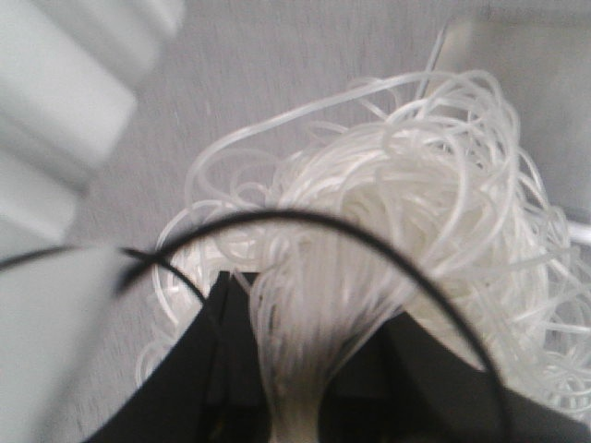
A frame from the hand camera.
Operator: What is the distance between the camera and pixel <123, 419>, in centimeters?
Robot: 6.2 cm
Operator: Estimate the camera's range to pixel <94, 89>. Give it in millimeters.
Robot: 458 mm
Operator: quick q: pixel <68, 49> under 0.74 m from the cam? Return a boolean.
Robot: true
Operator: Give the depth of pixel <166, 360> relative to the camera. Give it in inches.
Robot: 3.0 in
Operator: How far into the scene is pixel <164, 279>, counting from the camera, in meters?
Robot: 0.408 m
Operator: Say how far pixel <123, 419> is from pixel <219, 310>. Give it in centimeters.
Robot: 3.4 cm
